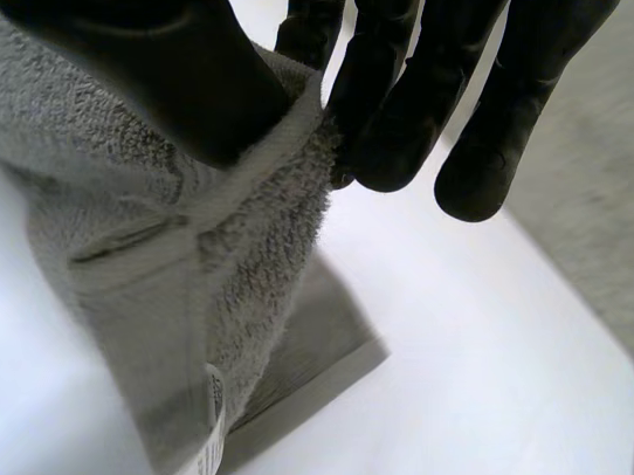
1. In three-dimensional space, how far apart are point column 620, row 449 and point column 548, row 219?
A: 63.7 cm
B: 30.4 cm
B: 30.4 cm
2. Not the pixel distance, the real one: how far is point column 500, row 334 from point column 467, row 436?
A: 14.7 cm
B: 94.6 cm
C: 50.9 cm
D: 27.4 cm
A: 14.7 cm
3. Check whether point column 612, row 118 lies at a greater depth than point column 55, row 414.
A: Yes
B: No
A: Yes
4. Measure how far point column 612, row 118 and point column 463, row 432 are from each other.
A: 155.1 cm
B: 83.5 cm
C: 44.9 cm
C: 44.9 cm
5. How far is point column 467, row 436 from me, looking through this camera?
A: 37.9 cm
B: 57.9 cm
A: 37.9 cm
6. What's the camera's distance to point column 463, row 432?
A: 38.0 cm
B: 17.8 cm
A: 38.0 cm
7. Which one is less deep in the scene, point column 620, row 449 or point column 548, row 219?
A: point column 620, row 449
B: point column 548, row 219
A: point column 620, row 449
